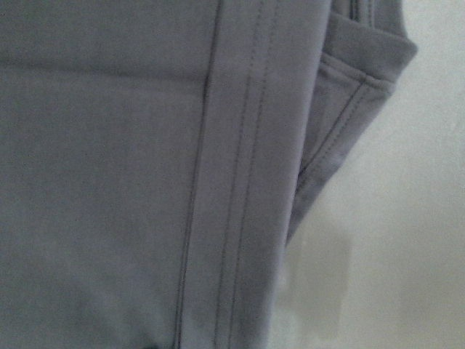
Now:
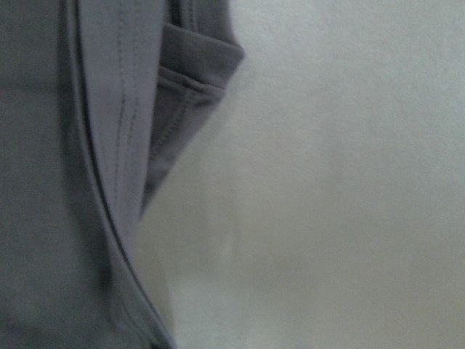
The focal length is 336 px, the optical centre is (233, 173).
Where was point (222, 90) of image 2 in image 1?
[395, 85]
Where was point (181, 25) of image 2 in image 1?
[359, 20]
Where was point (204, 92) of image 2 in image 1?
[378, 87]
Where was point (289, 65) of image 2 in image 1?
[452, 62]
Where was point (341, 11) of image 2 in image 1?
out of view
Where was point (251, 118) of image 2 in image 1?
[415, 114]
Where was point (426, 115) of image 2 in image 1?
out of view
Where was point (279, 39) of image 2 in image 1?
[445, 36]
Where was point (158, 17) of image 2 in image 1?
[343, 12]
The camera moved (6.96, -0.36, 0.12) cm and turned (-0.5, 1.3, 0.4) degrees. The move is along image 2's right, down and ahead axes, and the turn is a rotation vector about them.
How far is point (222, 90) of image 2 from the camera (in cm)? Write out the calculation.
In image 1: (395, 85)
Lens distortion: small
Without the rotation = (395, 85) rotated by (0.5, -1.3, -0.4) degrees = (385, 82)
Parallax in x = 385 - 222 = 163 px
Pixels from centre = 385 - 233 = 152 px
Depth = (focal length · move right - pixels from centre · move ahead) / parallax = (336 · 6.96 - 152 · 0.12) / 163 = (2338.56 - 18.24) / 163 = 2320.32 / 163 = 14.2 cm
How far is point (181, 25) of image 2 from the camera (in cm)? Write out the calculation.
In image 1: (359, 20)
Lens distortion: small
Without the rotation = (359, 20) rotated by (0.5, -1.3, -0.4) degrees = (350, 17)
Parallax in x = 350 - 181 = 169 px
Pixels from centre = 350 - 233 = 117 px
Depth = (focal length · move right - pixels from centre · move ahead) / parallax = (336 · 6.96 - 117 · 0.12) / 169 = (2338.56 - 14.04) / 169 = 2324.52 / 169 = 13.8 cm
